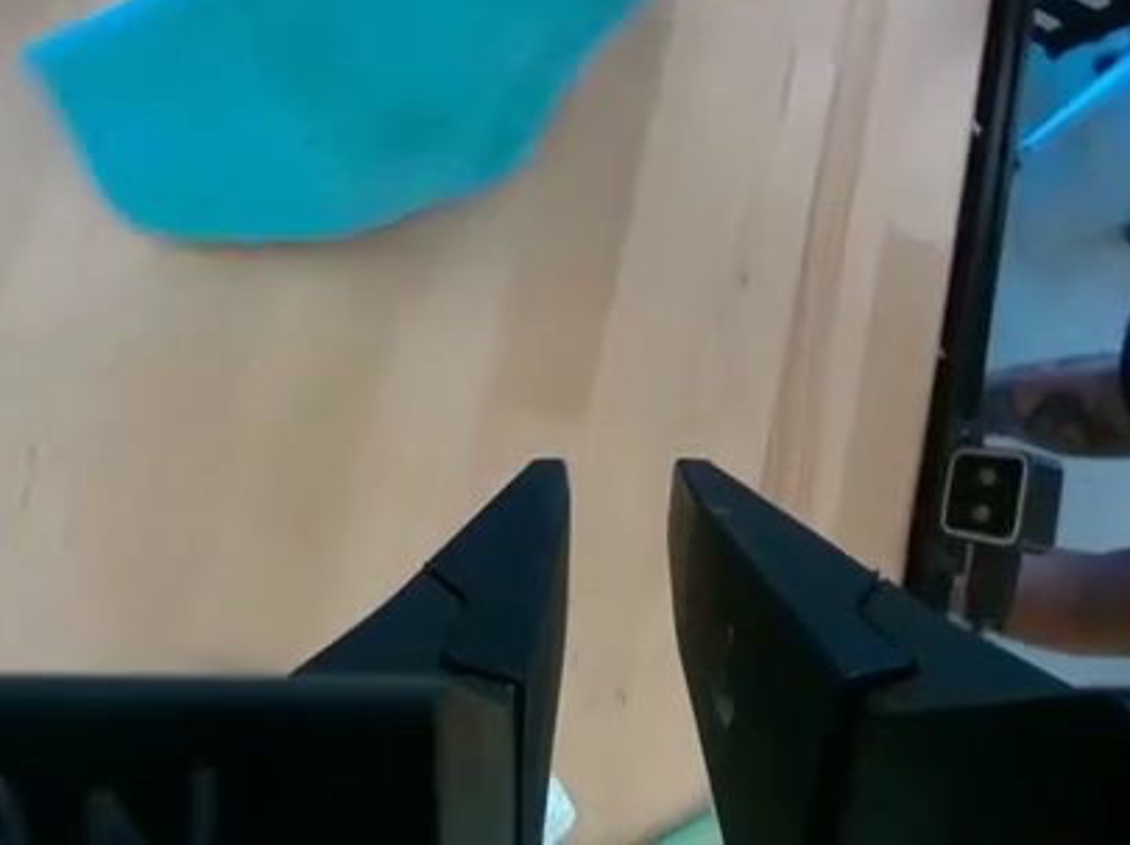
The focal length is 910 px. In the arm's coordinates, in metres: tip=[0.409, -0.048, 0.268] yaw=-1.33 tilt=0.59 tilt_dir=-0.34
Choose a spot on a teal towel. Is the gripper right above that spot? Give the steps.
Teal towel: at (263, 124)
Spot straight below the gripper: (335, 488)
Offset right in the image ~ -0.035 m
Offset up in the image ~ 0.133 m
Image right, in the arm's axes = (cos(yaw), sin(yaw)) = (cos(-1.33), sin(-1.33)) = (0.238, -0.971)
Image up, in the arm's axes = (-sin(yaw), cos(yaw)) = (0.971, 0.238)
Move = offset right * image right + offset up * image up = -0.035 * (0.238, -0.971) + 0.133 * (0.971, 0.238) = (0.121, 0.066) m
Goal = tip + move = (0.409, -0.048) + (0.121, 0.066) = (0.530, 0.018) m
Distance to move = sqrt(0.121**2 + 0.066**2) = 0.138 m
Lined up (within 0.02 m)? 0.138 >= 0.02, so no
